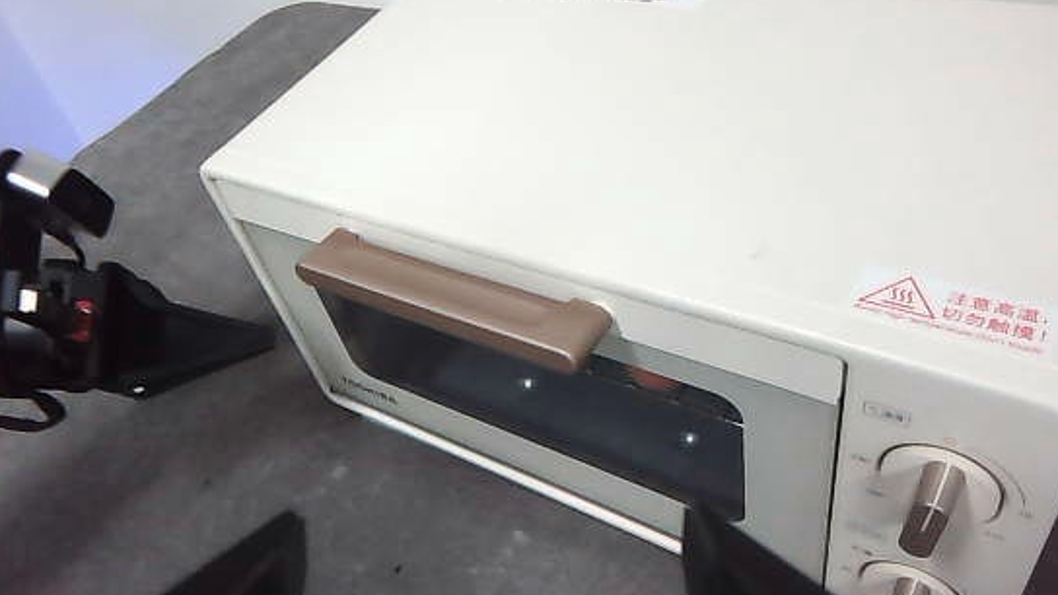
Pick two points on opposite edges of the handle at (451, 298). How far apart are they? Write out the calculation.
Actual size ~ 2.4 cm
Edge pixels: (441, 330), (460, 273)
Size in the image = sqrt((460 - 441)**2 + (330 - 273)**2) = 60 px
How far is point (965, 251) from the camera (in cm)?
27.5
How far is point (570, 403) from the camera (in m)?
0.501
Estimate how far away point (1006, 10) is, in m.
0.359
